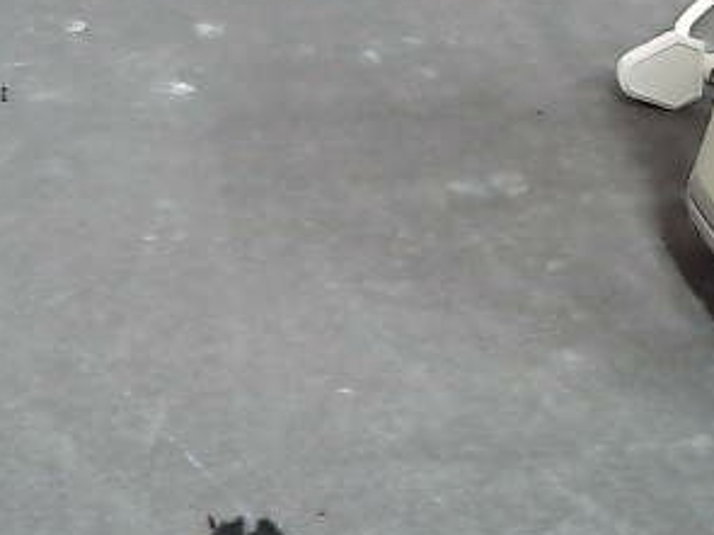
Input: Give me the range from the camera to the spot at pixel (284, 366). Measure in centimetres.
Output: 32.6cm.
Input: So how far away from us is the spot at pixel (381, 131) in this picture? Measure in centimetres.
Output: 46.8cm.
Input: What's the range from the camera to the spot at pixel (81, 245)? Measure in centimetres.
Output: 36.7cm.
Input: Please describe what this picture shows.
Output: A mostly bare, scuffed grey surface is seen with part of an off-white object at the right edge and a small black shape at the bottom edge.
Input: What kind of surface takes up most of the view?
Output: It is a plain, flat grey surface with some wear on it.
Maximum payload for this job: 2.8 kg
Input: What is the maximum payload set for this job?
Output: The maximum payload is 2.8 kg.
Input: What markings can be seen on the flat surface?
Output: Pale scuffs, specks and faint scratches
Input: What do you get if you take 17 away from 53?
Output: Taking 17 away from 53 leaves 36.
Input: What's the depth of the point at (666, 68) in this frame? Measure in centimetres.
Output: 51.6cm.
